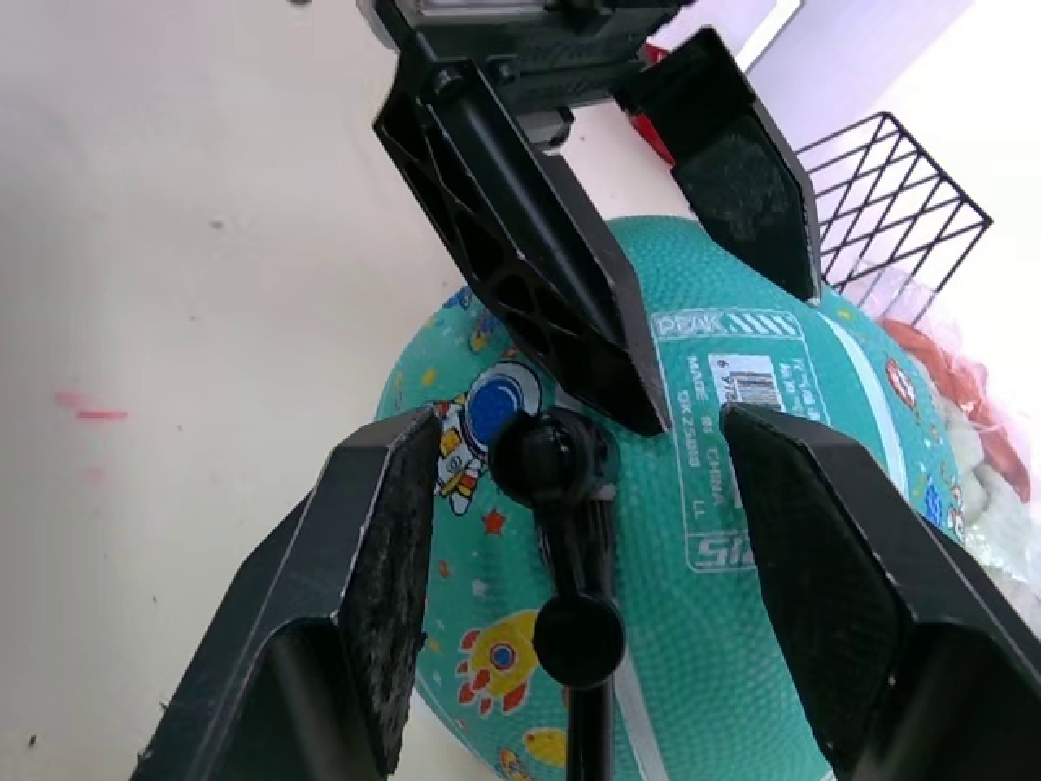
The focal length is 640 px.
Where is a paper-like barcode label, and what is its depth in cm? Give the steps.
Position in the image: (742, 378)
Edge pixels: (714, 383), (776, 383)
Span in pixels = 776 - 714 = 62 px
Actual span: about 1.3 cm
Depth = focal length * actual span / span in pixels = 640 * 1.3 / 62 = 13.4 cm
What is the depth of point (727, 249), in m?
0.17
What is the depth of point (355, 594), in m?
0.06
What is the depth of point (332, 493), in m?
0.07
